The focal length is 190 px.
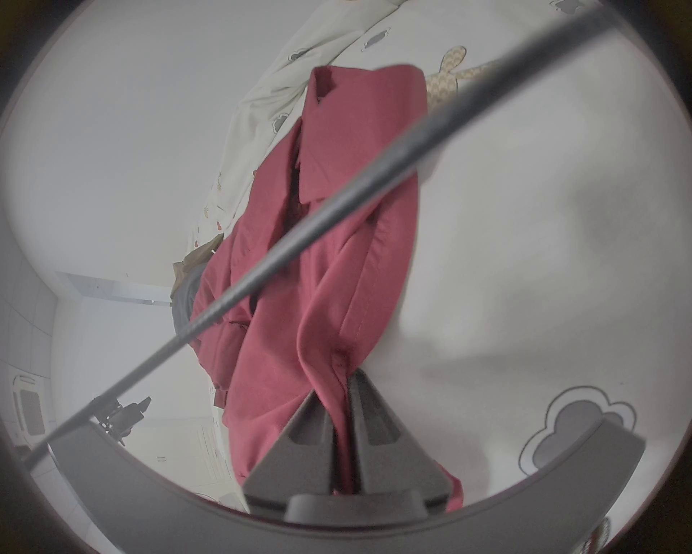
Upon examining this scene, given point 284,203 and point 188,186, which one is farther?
point 188,186

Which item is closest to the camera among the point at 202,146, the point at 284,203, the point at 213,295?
the point at 284,203

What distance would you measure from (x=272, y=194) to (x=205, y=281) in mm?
224

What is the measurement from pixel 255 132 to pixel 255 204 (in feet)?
0.966

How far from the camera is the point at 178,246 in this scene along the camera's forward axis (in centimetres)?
118.4

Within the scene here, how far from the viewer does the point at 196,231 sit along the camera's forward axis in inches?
36.02

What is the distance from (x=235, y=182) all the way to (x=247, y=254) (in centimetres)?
39.5

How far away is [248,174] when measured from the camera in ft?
1.315

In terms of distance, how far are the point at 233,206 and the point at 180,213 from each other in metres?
0.864

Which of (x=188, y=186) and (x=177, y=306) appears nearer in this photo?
(x=177, y=306)

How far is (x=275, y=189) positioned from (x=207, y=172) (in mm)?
1068

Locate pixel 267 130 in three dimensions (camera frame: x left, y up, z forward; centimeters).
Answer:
(16.4, 30.6, 31.1)

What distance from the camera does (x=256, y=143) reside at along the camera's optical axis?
0.337 meters

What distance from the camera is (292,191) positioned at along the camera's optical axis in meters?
0.143

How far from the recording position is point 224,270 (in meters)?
0.236

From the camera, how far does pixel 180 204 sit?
885 mm

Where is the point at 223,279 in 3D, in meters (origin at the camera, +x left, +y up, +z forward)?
(0.172, -0.003, 0.237)

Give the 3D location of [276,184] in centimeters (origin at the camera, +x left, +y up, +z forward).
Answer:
(6.1, 8.2, 15.0)

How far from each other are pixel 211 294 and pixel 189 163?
97.0 cm

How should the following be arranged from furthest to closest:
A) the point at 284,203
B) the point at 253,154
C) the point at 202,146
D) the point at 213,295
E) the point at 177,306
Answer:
the point at 202,146 > the point at 177,306 > the point at 253,154 > the point at 213,295 > the point at 284,203

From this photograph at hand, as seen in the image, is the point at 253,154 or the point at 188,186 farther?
the point at 188,186

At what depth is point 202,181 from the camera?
32.53 inches

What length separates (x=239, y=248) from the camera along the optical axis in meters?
0.202
